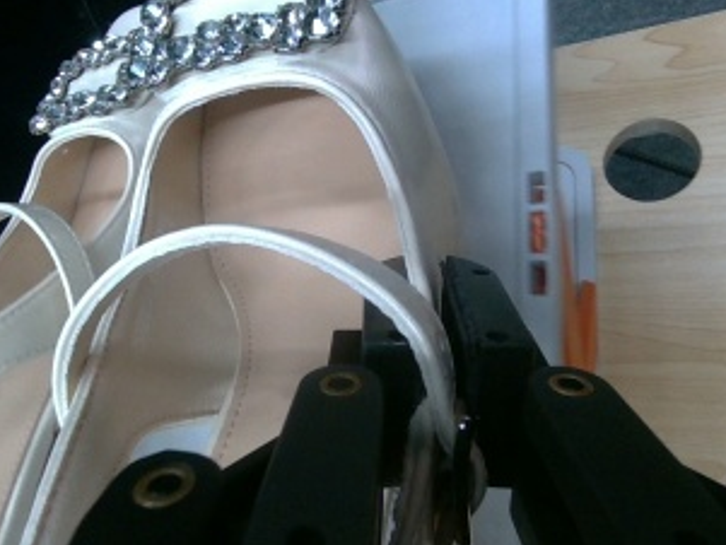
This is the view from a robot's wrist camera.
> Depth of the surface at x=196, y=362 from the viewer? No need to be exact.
17 cm
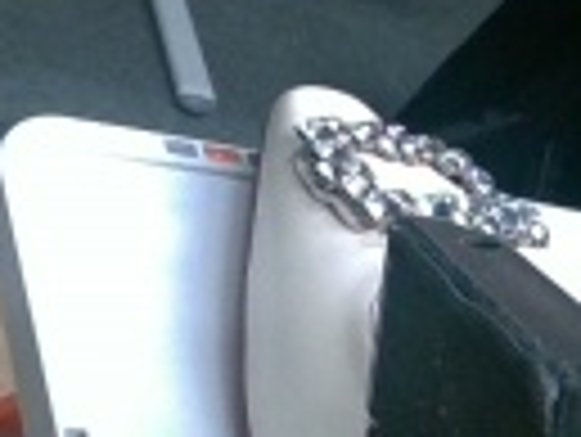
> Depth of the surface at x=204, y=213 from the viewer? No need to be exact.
24 cm
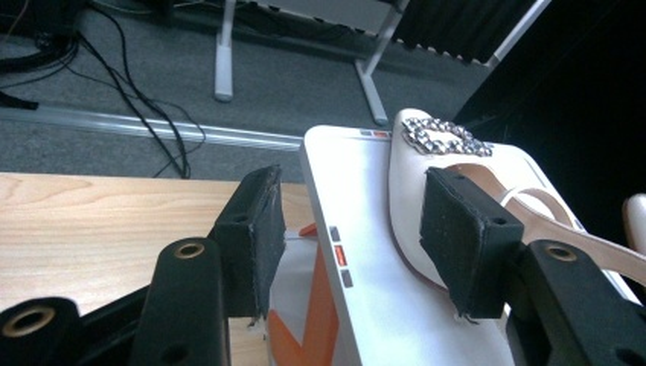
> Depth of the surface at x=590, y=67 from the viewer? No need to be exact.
114 cm
